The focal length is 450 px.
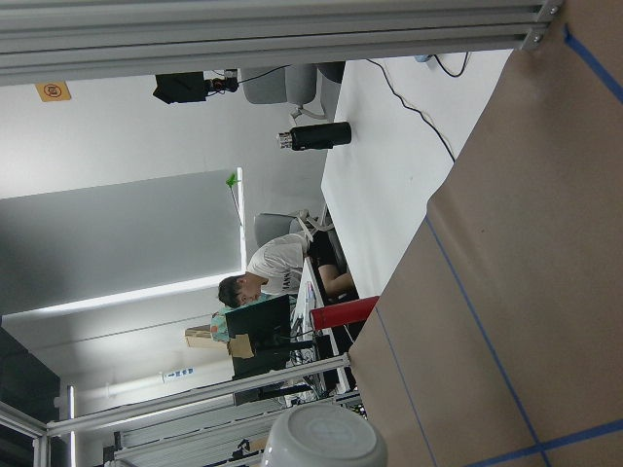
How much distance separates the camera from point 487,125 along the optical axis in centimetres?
60.9

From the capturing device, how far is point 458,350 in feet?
2.574

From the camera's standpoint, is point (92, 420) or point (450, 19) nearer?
point (450, 19)

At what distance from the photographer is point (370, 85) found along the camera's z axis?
3.967ft

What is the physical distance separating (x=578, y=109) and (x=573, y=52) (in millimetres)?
58

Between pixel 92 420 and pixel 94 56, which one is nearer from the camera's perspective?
pixel 94 56

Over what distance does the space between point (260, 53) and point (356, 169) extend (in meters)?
1.013

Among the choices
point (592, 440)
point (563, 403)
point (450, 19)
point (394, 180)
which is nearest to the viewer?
point (450, 19)

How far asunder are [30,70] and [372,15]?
29.8cm

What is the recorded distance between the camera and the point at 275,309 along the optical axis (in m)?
2.205

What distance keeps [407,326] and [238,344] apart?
1.417 metres

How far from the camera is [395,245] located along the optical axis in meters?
1.219

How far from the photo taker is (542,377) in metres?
0.587

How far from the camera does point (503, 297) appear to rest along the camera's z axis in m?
0.638

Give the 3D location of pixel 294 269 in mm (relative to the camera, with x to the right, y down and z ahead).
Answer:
(-116, 242, 2867)

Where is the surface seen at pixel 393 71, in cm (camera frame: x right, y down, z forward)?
(19.2, -38.1, 106.7)

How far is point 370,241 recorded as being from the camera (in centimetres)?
139.6

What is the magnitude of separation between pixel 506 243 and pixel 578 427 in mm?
238

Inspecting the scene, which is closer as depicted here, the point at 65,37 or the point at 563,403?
the point at 65,37

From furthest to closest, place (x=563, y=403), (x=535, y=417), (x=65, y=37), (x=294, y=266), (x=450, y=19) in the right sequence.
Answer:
(x=294, y=266), (x=535, y=417), (x=563, y=403), (x=450, y=19), (x=65, y=37)

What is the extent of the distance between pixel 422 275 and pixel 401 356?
265 millimetres

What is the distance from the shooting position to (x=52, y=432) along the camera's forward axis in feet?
4.086

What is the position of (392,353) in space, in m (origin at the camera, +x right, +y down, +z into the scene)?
(0.194, 0.295, 1.089)
